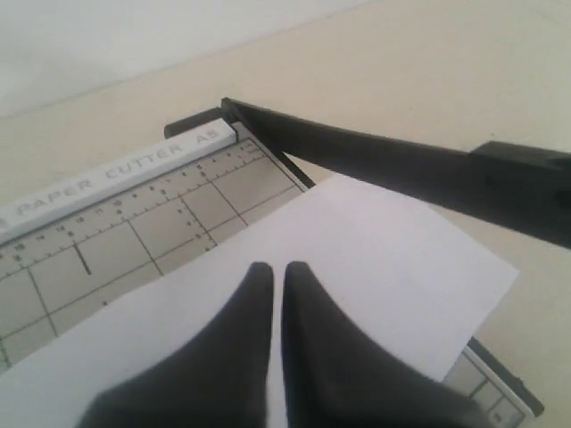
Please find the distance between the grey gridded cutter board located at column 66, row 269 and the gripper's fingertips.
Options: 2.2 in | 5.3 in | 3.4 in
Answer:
5.3 in
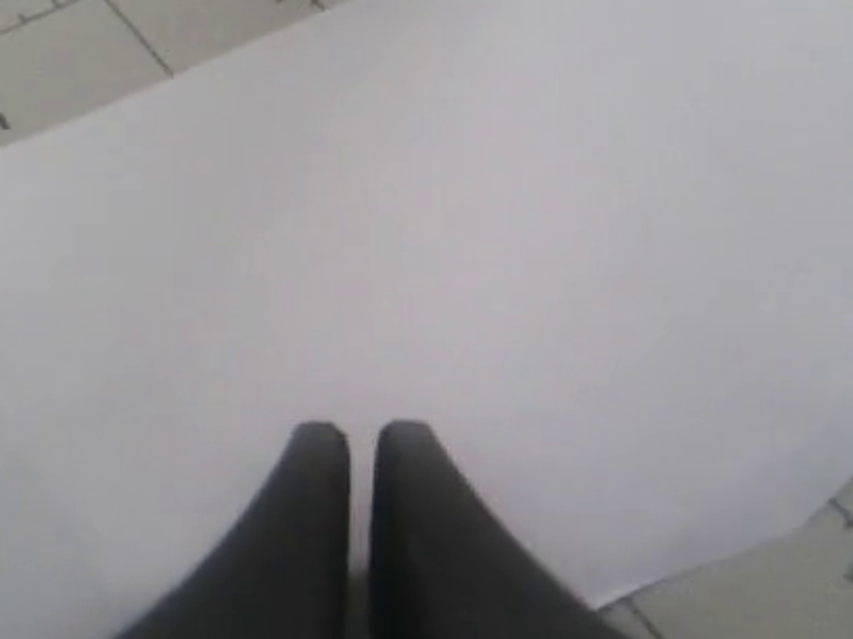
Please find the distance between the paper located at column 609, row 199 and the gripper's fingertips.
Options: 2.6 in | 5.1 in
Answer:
2.6 in
